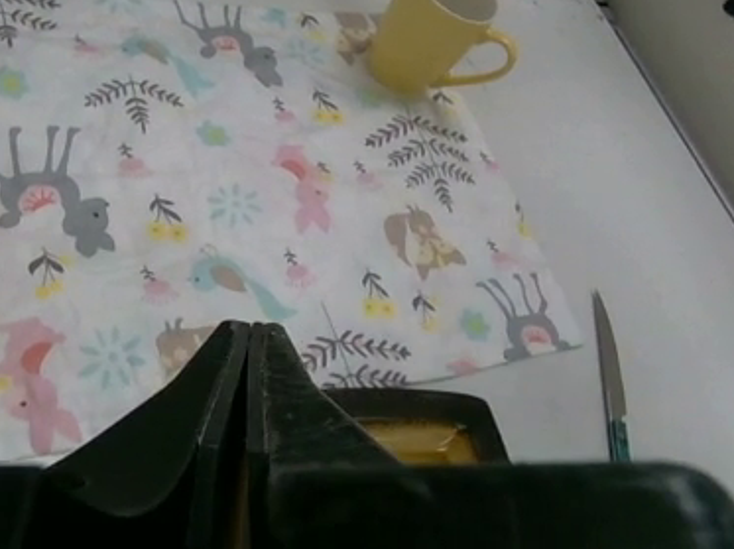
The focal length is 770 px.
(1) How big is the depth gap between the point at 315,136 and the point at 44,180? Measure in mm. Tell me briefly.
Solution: About 135 millimeters further away.
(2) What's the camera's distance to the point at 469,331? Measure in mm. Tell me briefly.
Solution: 590 millimeters from the camera.
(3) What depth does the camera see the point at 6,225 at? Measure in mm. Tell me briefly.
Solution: Around 443 millimeters.
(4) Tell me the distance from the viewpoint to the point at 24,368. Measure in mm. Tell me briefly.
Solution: Somewhere near 409 millimeters.
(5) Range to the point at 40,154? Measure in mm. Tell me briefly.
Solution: The camera is 477 millimeters from the point at 40,154.
